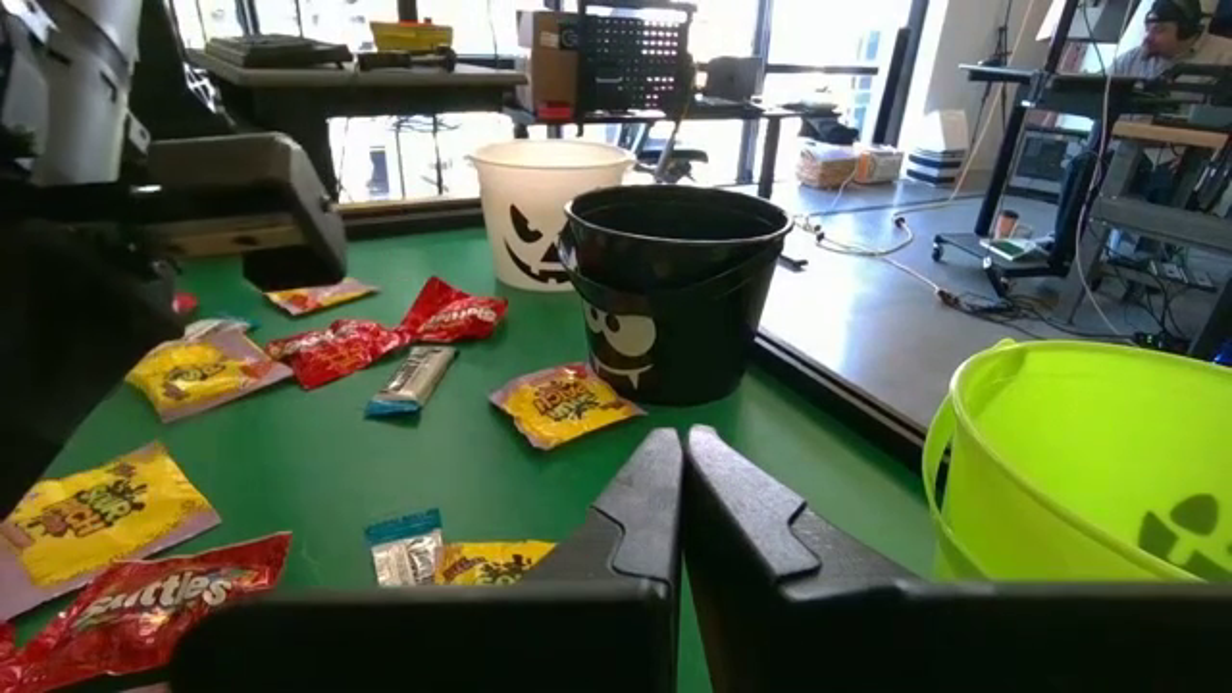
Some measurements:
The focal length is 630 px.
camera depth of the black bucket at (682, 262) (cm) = 35
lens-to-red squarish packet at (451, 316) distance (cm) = 49
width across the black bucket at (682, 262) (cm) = 12
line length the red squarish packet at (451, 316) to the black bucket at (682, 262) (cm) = 22
